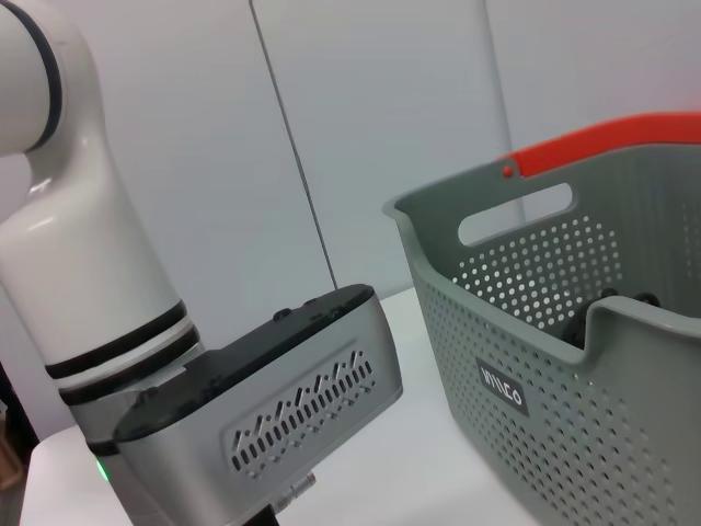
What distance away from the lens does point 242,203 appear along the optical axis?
0.783 m

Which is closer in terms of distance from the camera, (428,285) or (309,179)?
(428,285)

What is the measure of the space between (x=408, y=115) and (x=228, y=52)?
224 millimetres

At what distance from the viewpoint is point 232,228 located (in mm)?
788

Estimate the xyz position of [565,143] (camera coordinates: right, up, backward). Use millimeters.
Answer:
(180, 107, -575)

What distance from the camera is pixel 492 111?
0.839 m

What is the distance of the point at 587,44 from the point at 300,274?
0.460 meters

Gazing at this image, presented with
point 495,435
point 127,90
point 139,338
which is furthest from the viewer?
point 127,90

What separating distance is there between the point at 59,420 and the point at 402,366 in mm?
415

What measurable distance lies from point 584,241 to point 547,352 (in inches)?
11.99

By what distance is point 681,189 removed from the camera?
55.2 centimetres

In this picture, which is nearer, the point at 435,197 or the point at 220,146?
the point at 435,197

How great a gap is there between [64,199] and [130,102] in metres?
0.476

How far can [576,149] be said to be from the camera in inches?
22.73

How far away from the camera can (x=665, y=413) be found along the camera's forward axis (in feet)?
0.863

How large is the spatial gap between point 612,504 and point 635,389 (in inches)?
3.27

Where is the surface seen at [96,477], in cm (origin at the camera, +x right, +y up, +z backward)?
(-24.5, -19.8, -63.2)

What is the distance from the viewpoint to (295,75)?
0.752 m

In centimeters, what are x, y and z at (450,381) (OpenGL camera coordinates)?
(7.2, -8.8, -50.9)

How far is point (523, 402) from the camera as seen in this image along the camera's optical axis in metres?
0.375

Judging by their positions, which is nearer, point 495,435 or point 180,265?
point 495,435

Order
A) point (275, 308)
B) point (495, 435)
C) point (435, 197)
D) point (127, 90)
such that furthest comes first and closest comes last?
point (275, 308) > point (127, 90) > point (435, 197) > point (495, 435)

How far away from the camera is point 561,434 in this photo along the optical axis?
13.73 inches
